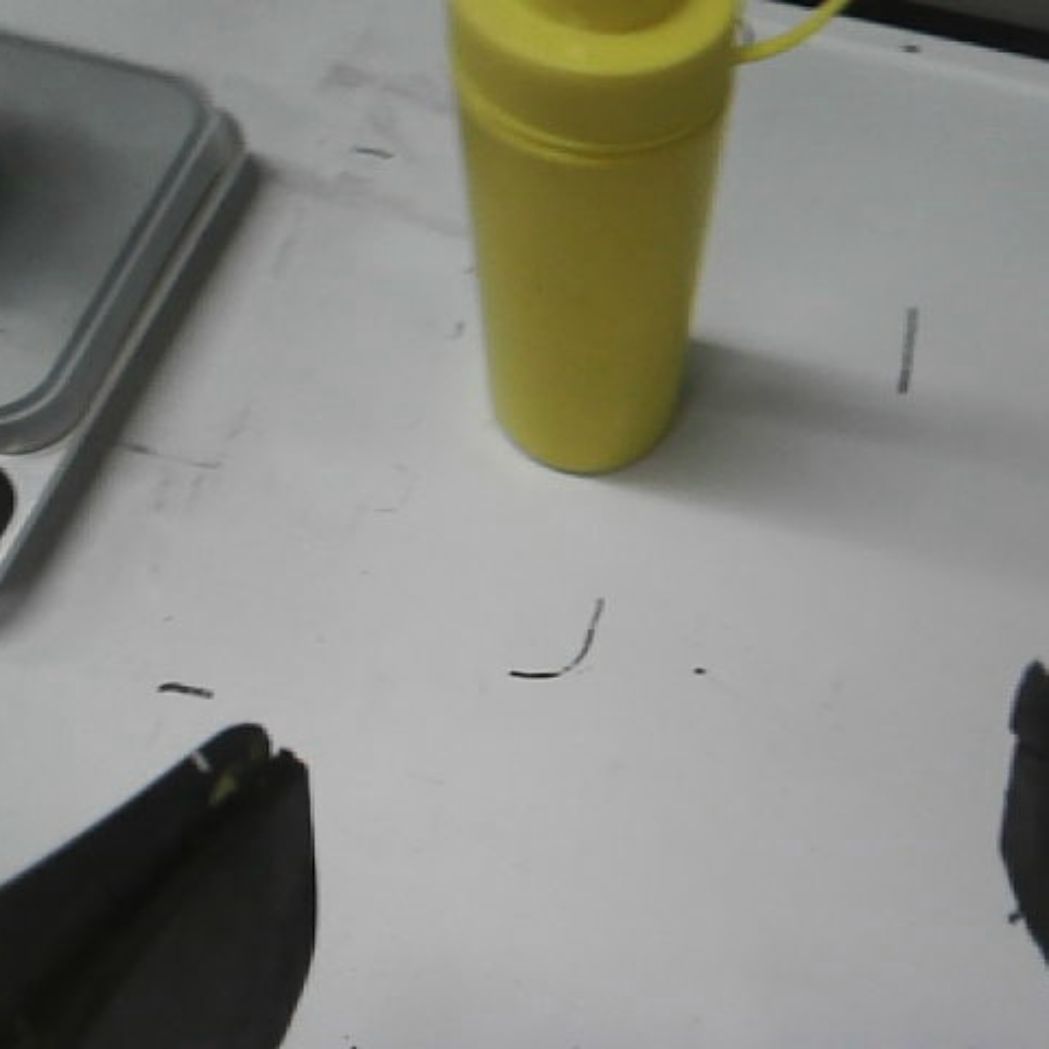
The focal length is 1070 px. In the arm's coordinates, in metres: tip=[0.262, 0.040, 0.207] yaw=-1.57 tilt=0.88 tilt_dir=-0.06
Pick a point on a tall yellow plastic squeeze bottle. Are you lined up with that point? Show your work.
Tall yellow plastic squeeze bottle: at (595, 99)
Spot straight below the gripper: (611, 982)
Gap right in the picture ≈ -0.007 m
Gap up in the picture ≈ 0.144 m
Picture right, in the arm's axes = (cos(yaw), sin(yaw)) = (cos(-1.57), sin(-1.57)) = (0.001, -1.000)
Picture up, in the arm's axes = (-sin(yaw), cos(yaw)) = (1.000, 0.001)
Move = gap right × picture right + gap up × picture up = -0.007 × (0.001, -1.000) + 0.144 × (1.000, 0.001) = (0.144, 0.007) m
Goal = tip + move = (0.262, 0.040) + (0.144, 0.007) = (0.406, 0.047) m
Length of the move = √(0.144² + 0.007²) = 0.144 m
Lined up (within 0.02 m)? 0.144 ≥ 0.02, so no
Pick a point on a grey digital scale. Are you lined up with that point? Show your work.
Grey digital scale: at (119, 173)
Spot straight below the gripper: (611, 982)
Gap right in the picture ≈ -0.155 m
Gap up in the picture ≈ 0.229 m
Picture right, in the arm's axes = (cos(yaw), sin(yaw)) = (cos(-1.57), sin(-1.57)) = (0.001, -1.000)
Picture up, in the arm's axes = (-sin(yaw), cos(yaw)) = (1.000, 0.001)
Move = gap right × picture right + gap up × picture up = -0.155 × (0.001, -1.000) + 0.229 × (1.000, 0.001) = (0.229, 0.155) m
Goal = tip + move = (0.262, 0.040) + (0.229, 0.155) = (0.491, 0.195) m
Length of the move = √(0.229² + 0.155²) = 0.277 m
Lined up (within 0.02 m)? 0.277 ≥ 0.02, so no
